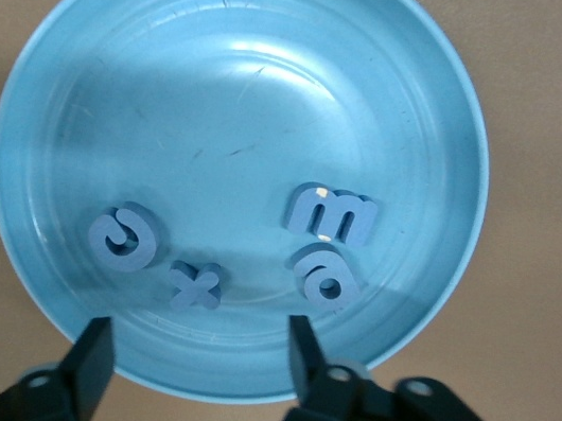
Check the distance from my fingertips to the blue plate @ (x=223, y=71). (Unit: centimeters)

10.7 cm

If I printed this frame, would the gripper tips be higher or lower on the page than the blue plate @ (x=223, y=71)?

lower

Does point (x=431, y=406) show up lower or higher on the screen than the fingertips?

lower

